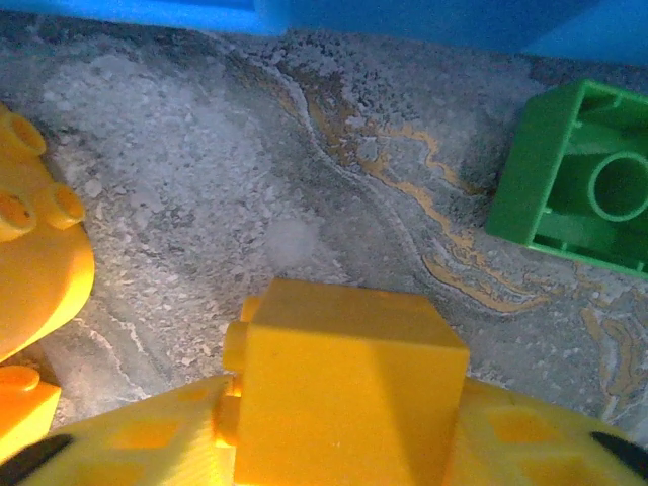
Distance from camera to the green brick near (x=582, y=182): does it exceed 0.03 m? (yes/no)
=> yes
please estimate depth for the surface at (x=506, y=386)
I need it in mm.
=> approximately 104 mm
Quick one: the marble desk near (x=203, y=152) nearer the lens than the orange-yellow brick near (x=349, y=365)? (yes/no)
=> no
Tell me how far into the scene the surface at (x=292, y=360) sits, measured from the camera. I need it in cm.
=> approximately 7.0 cm
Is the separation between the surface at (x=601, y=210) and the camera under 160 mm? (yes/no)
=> yes
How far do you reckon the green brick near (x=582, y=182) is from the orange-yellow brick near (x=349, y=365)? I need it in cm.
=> approximately 5.6 cm
